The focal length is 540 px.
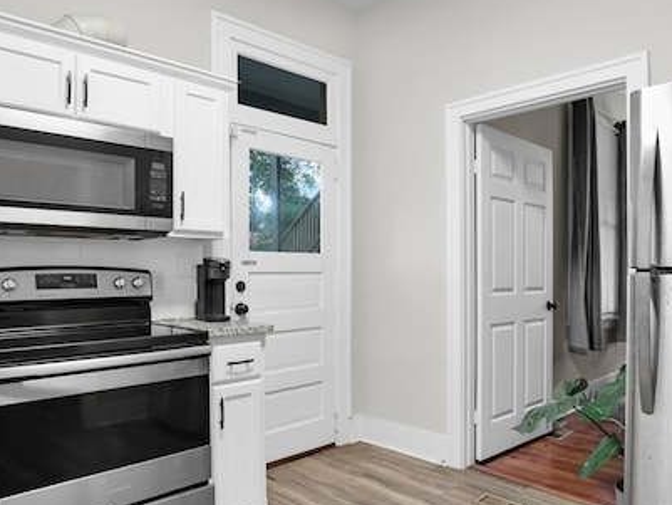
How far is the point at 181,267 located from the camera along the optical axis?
2766 millimetres

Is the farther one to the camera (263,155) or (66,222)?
(263,155)

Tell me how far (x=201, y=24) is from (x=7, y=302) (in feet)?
5.73

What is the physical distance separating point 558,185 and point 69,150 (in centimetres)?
353

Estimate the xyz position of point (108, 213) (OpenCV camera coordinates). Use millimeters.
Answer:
(-915, -151, 2188)

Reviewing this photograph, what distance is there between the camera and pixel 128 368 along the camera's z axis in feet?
6.29

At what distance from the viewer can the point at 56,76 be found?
6.93 ft

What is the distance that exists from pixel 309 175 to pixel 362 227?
1.71ft

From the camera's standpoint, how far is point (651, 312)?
1.52 meters

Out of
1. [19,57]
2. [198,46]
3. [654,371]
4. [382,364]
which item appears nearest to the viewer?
[654,371]

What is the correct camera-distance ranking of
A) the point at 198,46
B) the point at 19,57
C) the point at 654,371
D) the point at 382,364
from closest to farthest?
the point at 654,371, the point at 19,57, the point at 198,46, the point at 382,364

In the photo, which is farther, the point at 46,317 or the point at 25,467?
the point at 46,317

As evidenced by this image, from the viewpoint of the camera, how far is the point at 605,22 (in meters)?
2.59

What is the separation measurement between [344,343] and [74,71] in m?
2.25

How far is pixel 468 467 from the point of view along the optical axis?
3.11 metres

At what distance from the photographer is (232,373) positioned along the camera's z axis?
2.25 metres

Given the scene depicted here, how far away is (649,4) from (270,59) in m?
1.98

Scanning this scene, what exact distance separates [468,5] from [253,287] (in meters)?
2.05

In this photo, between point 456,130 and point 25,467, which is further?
point 456,130

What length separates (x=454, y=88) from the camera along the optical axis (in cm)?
322

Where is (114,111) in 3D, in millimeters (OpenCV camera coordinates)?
(-908, -574, 2259)

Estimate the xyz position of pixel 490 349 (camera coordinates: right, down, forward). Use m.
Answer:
(0.94, 0.60, 3.23)

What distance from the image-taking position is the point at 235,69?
3.10 meters
